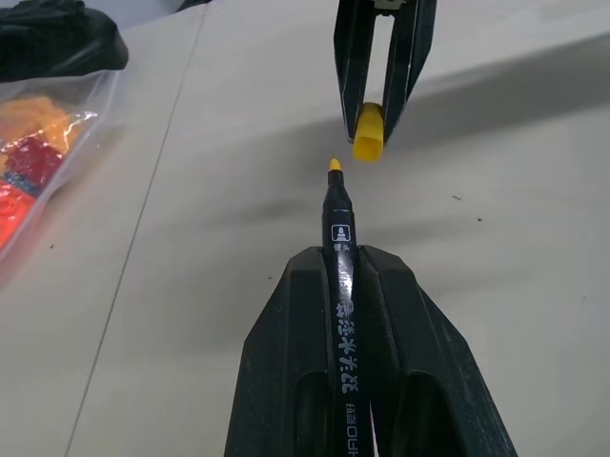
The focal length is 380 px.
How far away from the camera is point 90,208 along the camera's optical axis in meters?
0.301

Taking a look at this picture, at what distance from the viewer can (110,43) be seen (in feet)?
1.482

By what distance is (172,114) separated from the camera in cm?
36.3

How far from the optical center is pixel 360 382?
7.2 centimetres

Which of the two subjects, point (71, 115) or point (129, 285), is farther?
point (71, 115)

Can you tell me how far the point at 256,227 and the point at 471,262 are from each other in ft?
0.412

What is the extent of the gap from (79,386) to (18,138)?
0.798 feet

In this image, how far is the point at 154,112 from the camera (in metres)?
0.373

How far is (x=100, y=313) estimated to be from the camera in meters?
0.231

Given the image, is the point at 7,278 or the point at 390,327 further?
the point at 7,278

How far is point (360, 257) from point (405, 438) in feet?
0.131

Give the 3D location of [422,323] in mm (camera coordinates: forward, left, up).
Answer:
(65, -20, -16)

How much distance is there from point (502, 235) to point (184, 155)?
0.801ft

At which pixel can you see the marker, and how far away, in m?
[341,286], 0.084 m

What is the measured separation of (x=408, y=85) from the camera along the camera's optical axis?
0.480 feet

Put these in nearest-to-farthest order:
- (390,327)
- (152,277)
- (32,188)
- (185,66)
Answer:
1. (390,327)
2. (152,277)
3. (32,188)
4. (185,66)

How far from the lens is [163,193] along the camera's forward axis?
28.8 centimetres

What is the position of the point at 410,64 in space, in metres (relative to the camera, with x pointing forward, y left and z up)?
(0.144, -0.040, 0.064)
